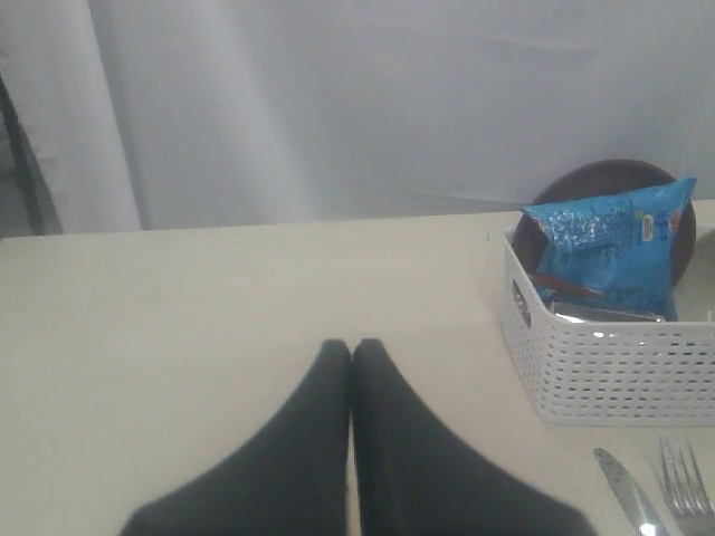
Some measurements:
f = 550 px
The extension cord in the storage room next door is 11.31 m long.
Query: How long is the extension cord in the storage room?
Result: The extension cord is 11.31 m long.
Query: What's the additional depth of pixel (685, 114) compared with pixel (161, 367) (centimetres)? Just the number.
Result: 40.6
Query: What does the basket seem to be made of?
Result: The basket seems to be made of plastic.
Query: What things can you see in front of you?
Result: I can see a pale table with a fork, a metal utensil with a rounded end, and a white basket holding a shiny blue packet and a round dark brown item, with a pale curtain behind.
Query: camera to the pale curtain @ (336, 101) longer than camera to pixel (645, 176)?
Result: Yes.
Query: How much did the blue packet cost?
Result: I can't tell its price.
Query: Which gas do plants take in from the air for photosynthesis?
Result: Carbon dioxide.
